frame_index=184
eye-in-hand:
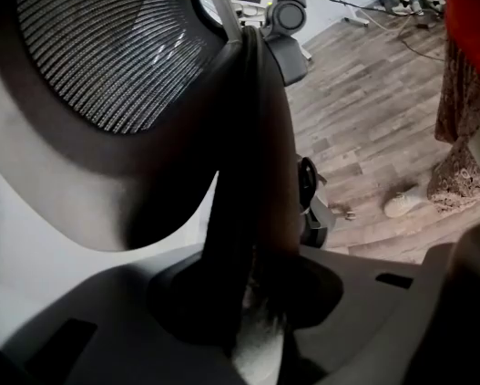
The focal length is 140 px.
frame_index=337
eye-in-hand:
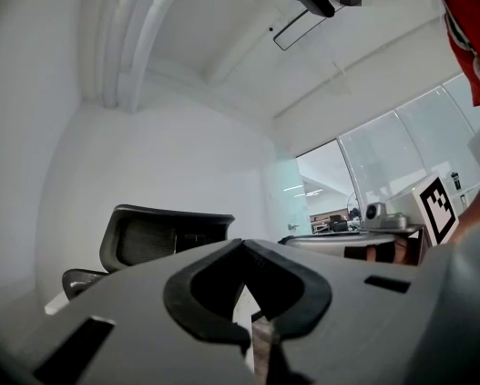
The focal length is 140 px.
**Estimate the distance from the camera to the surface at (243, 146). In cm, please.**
204

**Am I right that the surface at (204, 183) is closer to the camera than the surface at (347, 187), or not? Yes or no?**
Yes.

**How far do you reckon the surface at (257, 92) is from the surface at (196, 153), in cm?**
200

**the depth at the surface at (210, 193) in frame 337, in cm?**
153

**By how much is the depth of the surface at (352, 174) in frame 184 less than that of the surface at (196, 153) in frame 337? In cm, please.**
75

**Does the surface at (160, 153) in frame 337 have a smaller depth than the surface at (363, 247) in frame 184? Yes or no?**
No.

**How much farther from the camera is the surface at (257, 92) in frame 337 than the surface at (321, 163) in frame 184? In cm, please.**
140

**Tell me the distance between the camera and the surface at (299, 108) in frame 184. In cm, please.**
123

